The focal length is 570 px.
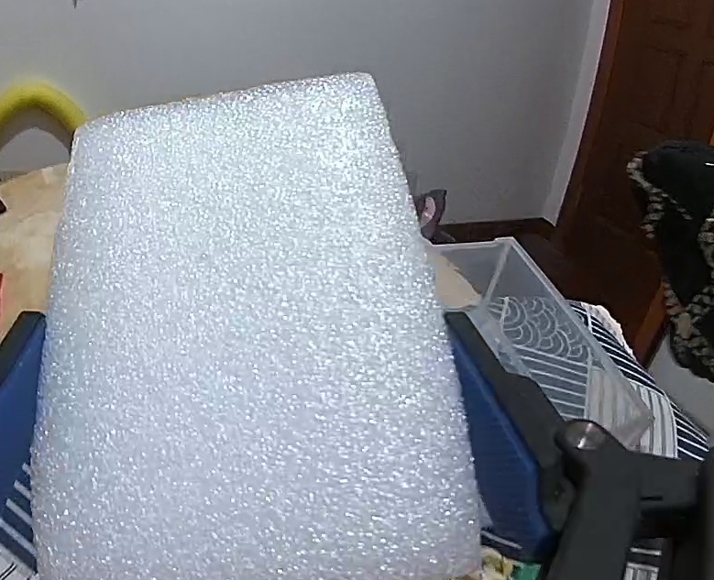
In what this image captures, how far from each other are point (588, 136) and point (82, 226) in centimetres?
244.8

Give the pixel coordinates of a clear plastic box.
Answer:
(548, 314)

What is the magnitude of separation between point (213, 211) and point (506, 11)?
207.4 centimetres

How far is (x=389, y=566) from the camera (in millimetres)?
87

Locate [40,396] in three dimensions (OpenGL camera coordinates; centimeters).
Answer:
(-5.7, -2.3, -9.3)

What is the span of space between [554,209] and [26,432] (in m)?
2.579

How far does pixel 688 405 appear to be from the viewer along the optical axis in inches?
53.29

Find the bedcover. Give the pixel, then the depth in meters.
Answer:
[667, 424], 0.345 meters

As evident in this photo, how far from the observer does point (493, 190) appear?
227.2 centimetres

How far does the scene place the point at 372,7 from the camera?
1585 millimetres

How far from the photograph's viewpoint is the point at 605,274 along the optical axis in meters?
2.235

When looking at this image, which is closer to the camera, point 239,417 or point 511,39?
point 239,417

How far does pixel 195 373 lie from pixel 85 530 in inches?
1.37

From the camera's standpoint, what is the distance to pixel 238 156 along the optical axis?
0.373ft

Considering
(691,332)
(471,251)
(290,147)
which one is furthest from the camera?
(471,251)

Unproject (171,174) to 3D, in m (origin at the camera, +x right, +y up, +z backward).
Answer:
(-0.039, 0.024, -0.111)

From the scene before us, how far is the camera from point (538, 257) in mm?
2373

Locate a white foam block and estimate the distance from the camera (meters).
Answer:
(255,342), 0.098 meters

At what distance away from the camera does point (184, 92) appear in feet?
4.785

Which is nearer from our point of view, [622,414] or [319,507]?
[319,507]
